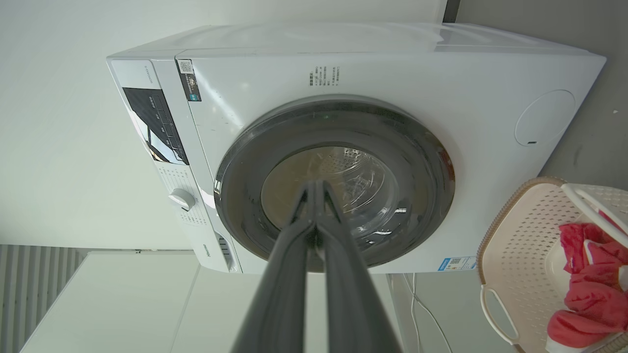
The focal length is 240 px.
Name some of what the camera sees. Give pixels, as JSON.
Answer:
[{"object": "door", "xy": [338, 182]}]

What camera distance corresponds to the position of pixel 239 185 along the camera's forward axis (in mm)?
484

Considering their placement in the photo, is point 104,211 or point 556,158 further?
point 104,211

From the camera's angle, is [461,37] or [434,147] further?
[461,37]

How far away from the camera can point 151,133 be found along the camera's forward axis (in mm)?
462

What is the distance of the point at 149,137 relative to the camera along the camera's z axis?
0.468 metres

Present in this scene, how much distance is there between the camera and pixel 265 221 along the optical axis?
0.584 metres

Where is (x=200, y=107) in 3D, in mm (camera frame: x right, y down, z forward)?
(-191, -118, 420)

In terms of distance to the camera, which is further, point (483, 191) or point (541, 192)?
point (483, 191)

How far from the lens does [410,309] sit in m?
1.314

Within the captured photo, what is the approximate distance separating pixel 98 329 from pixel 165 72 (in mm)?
1421

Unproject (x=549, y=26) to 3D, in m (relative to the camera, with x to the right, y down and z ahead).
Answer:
(0.528, -0.330, 0.501)

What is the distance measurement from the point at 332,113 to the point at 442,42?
0.251 metres

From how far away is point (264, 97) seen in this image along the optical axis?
405mm

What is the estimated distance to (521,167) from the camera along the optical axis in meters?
0.501

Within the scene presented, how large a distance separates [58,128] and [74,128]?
0.070 metres

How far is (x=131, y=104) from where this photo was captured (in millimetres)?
427

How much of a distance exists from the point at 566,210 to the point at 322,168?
1.599 feet
